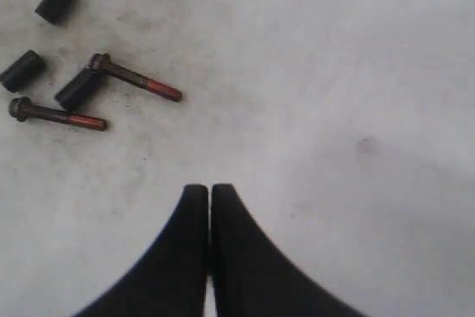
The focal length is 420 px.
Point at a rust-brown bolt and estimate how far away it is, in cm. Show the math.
Pixel: (101, 63)
Endpoints: (90, 59), (181, 93)
Apparent span = sqrt((181 - 90)^2 + (93 - 59)^2) = 97 px
Real span ≈ 7.4 cm
Distance = focal length * real span / apparent span = 420 * 7.4 / 97 = 32.0 cm
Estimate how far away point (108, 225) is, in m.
0.313
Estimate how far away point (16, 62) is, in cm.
32.9
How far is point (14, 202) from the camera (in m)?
0.324
